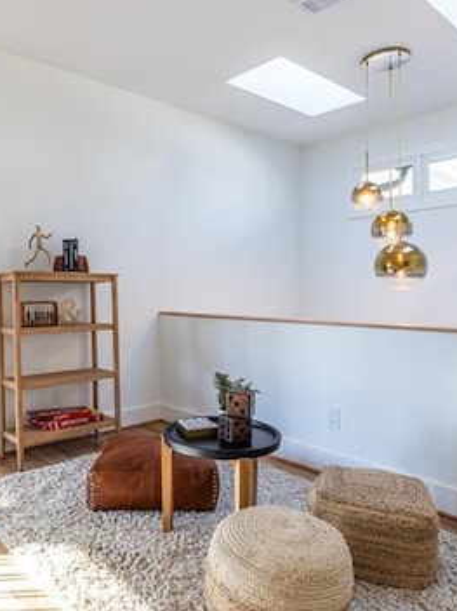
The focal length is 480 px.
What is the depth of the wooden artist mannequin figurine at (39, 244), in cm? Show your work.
Edges: (37, 224), (28, 268)
True size ~ 33.5 cm
Apparent size = sqrt((37 - 28)**2 + (268 - 224)**2) = 45 px
Distance from the camera = focal length * true size / apparent size = 480 * 33.5 / 45 = 357.3 cm
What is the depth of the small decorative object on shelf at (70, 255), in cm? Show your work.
Edges: (70, 238), (70, 271)
True size ~ 24.7 cm
Apparent size = 271 - 238 = 33 px
Distance from the camera = focal length * true size / apparent size = 480 * 24.7 / 33 = 359.3 cm
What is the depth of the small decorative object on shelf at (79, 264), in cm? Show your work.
Edges: (53, 263), (89, 264)
True size ~ 26.9 cm
Apparent size = sqrt((89 - 53)**2 + (264 - 263)**2) = 36 px
Distance from the camera = focal length * true size / apparent size = 480 * 26.9 / 36 = 358.7 cm
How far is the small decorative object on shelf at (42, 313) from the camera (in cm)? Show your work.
Edges: (21, 313), (58, 313)
True size ~ 27.4 cm
Apparent size = 58 - 21 = 37 px
Distance from the camera = focal length * true size / apparent size = 480 * 27.4 / 37 = 355.5 cm
